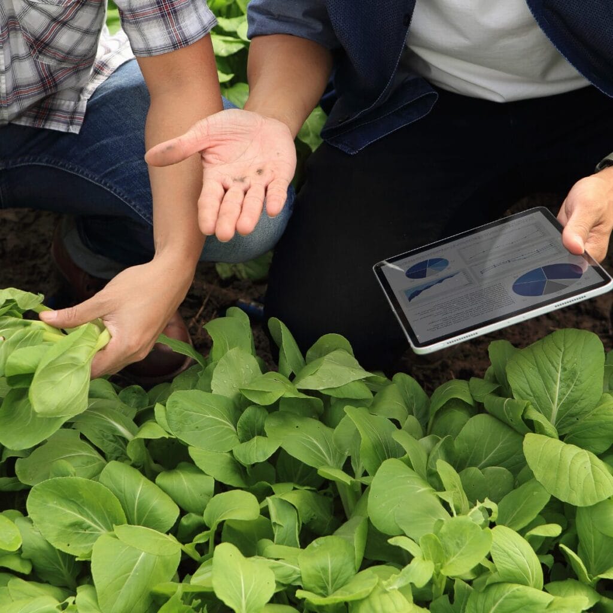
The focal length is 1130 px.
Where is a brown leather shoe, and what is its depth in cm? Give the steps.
Position in the image: (157, 355)
Endpoints: (51, 245), (176, 376)
Size in pixels = √((176 - 51)² + (376 - 245)²) = 181 px
Actual size ≈ 22.5 cm
Distance from the camera = focal length × actual size / size in pixels = 1130 × 22.5 / 181 = 140.5 cm
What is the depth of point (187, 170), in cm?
119.5
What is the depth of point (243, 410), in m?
1.11
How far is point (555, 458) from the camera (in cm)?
99.2
